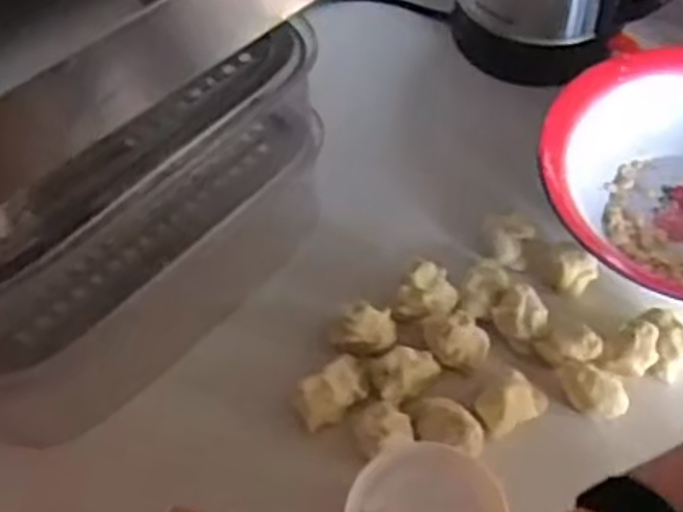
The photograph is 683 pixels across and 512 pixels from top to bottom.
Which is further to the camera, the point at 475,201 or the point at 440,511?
the point at 475,201

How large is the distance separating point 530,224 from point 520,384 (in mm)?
137

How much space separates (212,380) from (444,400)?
164mm

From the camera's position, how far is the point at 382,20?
0.903 meters

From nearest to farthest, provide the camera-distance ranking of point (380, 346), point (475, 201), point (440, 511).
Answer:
point (440, 511) < point (380, 346) < point (475, 201)

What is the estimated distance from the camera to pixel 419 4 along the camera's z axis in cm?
89.9

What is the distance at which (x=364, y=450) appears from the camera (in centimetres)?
61.5

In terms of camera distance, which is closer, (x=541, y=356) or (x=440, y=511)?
(x=440, y=511)

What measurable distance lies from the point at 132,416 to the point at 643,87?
476 millimetres

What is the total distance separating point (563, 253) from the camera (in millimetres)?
684

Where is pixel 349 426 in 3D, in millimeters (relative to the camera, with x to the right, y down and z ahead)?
(6, 113, 631)

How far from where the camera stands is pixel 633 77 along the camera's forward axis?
765 mm

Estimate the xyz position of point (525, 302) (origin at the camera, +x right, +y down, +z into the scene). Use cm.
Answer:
(12.9, 3.3, 65.7)

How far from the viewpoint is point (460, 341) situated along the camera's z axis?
0.649 m

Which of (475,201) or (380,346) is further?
(475,201)

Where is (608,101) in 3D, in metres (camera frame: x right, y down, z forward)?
(0.221, -0.127, 0.768)

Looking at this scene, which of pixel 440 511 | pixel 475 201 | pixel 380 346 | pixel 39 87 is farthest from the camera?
pixel 475 201

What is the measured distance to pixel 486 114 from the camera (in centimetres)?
82.6

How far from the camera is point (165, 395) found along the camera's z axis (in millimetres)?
656

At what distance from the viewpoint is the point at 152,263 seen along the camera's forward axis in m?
0.645

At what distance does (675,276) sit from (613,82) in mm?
177

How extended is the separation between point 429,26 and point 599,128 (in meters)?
0.219

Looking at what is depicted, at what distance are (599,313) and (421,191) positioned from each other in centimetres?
18.2
